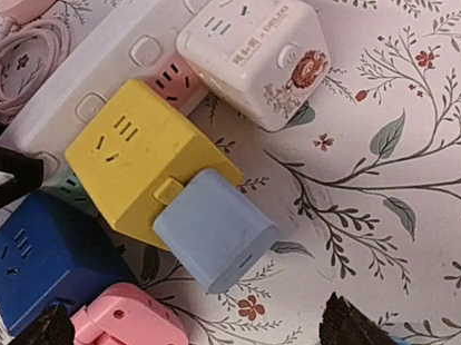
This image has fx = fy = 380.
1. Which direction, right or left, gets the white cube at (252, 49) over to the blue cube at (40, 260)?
left
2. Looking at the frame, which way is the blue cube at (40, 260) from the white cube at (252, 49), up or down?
down
